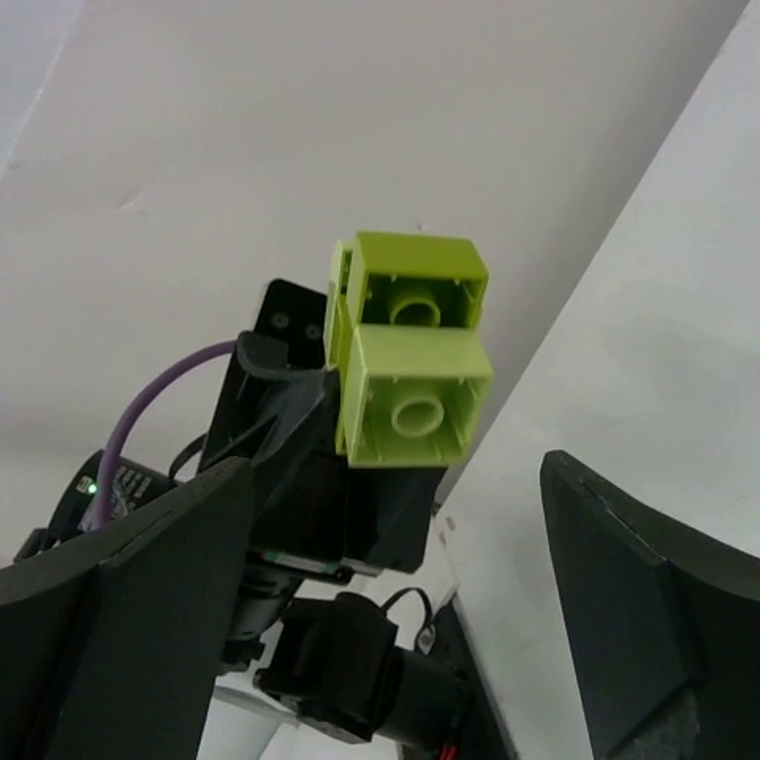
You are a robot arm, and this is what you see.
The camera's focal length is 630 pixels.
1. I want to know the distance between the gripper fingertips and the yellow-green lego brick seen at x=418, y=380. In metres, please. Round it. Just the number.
0.02
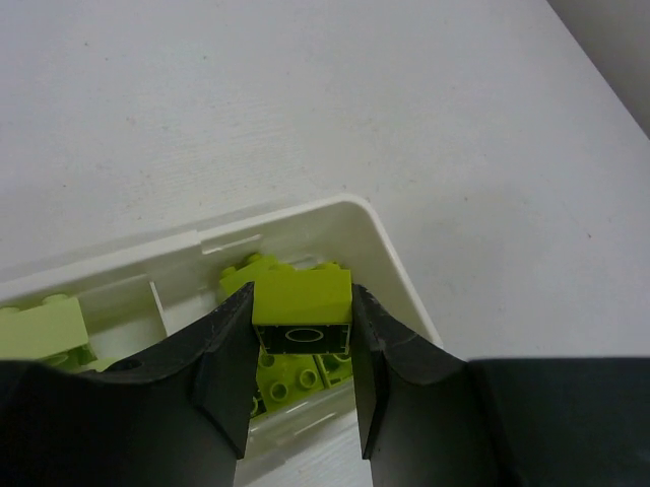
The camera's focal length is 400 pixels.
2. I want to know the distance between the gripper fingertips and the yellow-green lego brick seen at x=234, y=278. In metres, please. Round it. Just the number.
0.06
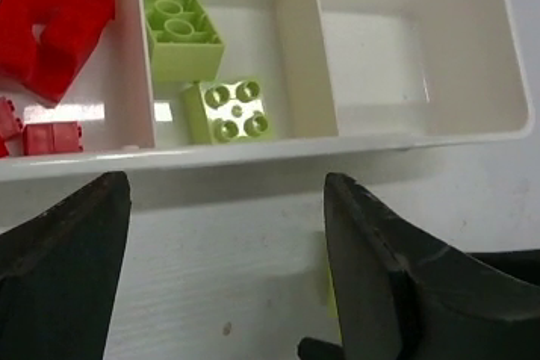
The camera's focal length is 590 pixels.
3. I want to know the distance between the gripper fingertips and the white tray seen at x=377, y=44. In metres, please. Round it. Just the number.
0.21
